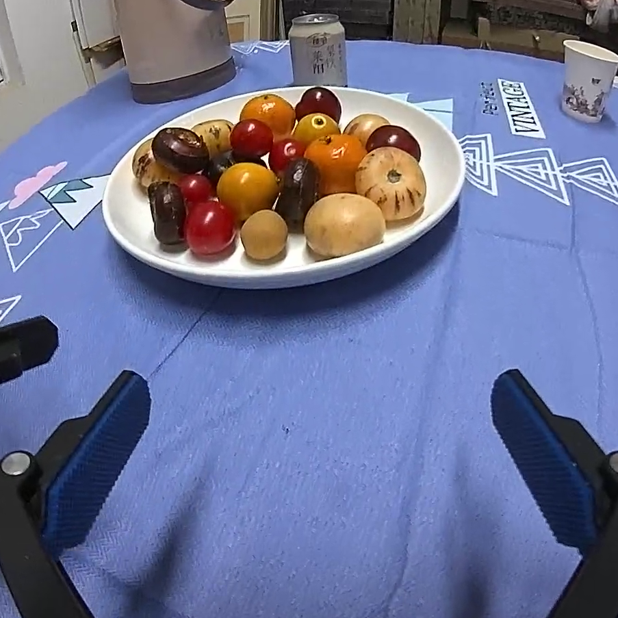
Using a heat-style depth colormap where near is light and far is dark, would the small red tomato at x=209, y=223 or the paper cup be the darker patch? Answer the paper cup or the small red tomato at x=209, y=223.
The paper cup.
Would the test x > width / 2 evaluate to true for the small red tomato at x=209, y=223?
No.
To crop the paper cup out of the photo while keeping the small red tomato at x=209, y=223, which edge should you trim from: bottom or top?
Top.
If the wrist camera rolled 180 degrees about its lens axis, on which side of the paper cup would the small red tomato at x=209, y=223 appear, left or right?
Right.
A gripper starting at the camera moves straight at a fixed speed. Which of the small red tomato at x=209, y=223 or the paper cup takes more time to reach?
The paper cup.
